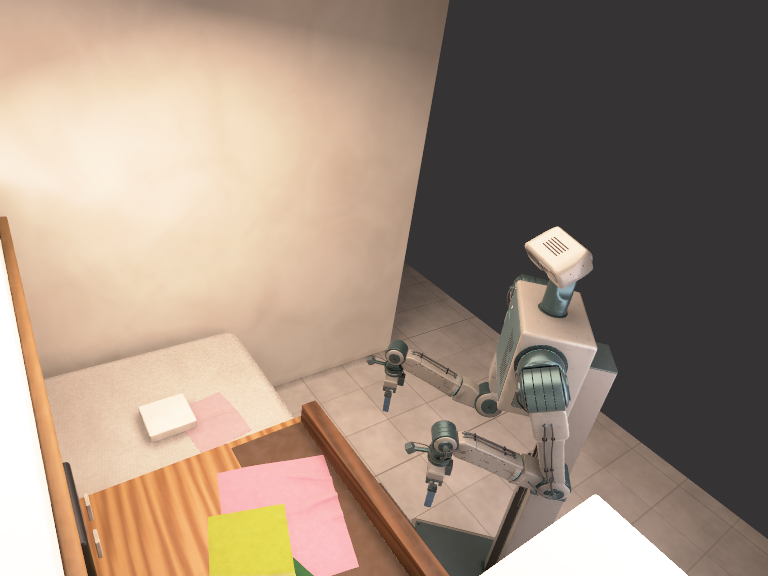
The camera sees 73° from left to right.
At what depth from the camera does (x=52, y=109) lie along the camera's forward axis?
186.2cm

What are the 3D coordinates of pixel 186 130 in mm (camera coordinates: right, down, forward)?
(-819, -653, 2163)

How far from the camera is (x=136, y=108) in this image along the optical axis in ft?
6.61

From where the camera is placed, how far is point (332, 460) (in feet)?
6.13

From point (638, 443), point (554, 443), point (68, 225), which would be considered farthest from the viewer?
point (638, 443)

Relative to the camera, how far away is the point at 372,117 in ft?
8.71

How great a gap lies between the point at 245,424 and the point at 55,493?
1192mm

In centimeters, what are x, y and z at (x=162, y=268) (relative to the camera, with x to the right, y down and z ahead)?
(-102.1, -9.0, 240.4)

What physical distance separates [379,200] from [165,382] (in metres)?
1.47

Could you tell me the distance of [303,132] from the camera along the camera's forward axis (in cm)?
247.5

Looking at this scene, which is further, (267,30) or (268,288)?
(268,288)

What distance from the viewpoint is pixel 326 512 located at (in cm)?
172.0

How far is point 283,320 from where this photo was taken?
298.8 centimetres

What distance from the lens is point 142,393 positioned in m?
2.23

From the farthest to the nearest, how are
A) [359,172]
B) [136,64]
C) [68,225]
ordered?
[359,172] → [68,225] → [136,64]

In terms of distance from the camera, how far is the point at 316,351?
10.742 feet

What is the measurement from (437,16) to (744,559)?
311.6 cm

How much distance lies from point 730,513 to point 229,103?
331.2 centimetres

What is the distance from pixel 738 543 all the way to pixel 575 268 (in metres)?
2.41

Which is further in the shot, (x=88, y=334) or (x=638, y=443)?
(x=638, y=443)

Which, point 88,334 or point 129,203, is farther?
point 88,334

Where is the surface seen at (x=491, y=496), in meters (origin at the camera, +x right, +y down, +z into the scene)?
(0.564, 1.095, 2.739)

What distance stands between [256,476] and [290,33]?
5.837 ft
